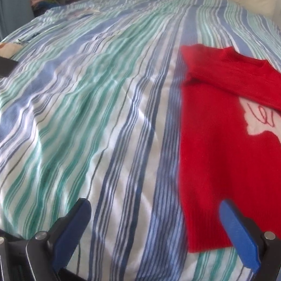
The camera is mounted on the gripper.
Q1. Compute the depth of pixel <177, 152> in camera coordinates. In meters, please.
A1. 0.213 meters

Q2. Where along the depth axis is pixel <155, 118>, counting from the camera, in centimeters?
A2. 24.3 centimeters

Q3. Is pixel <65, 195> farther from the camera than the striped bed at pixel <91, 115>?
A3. nope

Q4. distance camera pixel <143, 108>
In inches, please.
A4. 10.0 inches

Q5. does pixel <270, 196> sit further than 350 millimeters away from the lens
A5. nope

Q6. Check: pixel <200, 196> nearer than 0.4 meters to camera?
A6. yep

